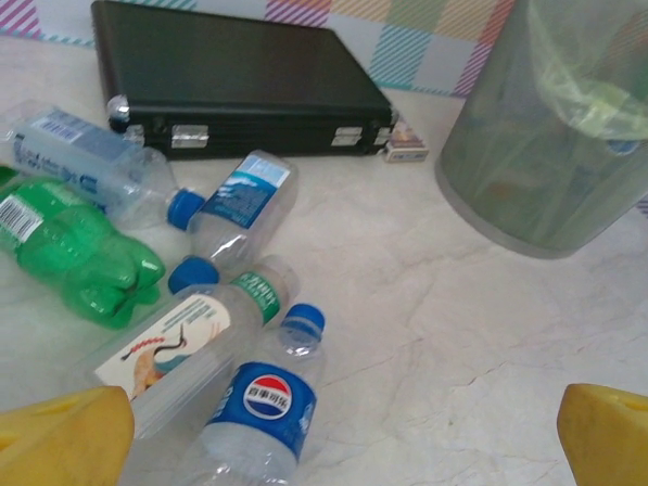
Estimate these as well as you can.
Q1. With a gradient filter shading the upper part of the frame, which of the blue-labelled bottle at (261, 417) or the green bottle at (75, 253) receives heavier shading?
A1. the green bottle

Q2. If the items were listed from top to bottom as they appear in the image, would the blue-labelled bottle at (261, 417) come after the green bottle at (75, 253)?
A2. yes

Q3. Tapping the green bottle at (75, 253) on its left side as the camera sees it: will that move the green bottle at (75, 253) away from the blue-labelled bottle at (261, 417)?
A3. no

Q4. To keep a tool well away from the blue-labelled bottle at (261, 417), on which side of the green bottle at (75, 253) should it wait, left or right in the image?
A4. left

